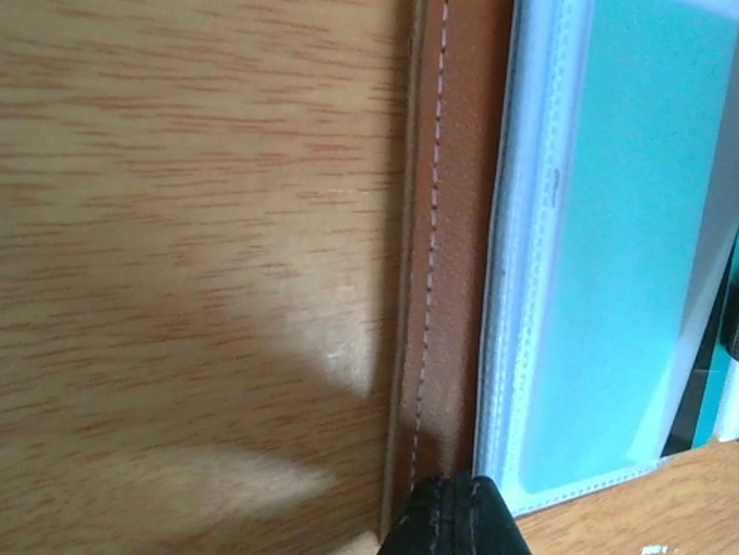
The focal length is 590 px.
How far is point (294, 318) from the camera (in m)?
0.081
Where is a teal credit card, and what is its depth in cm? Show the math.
Pixel: (684, 84)
Edge pixels: (611, 481), (696, 6)
Span in the image = √((696 - 611)² + (481 - 6)²) = 483 px
Actual span ≈ 8.7 cm
Distance = focal length · actual span / span in the image = 590 · 8.7 / 483 = 10.6 cm
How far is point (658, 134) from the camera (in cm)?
9.8
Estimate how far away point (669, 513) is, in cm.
15.5
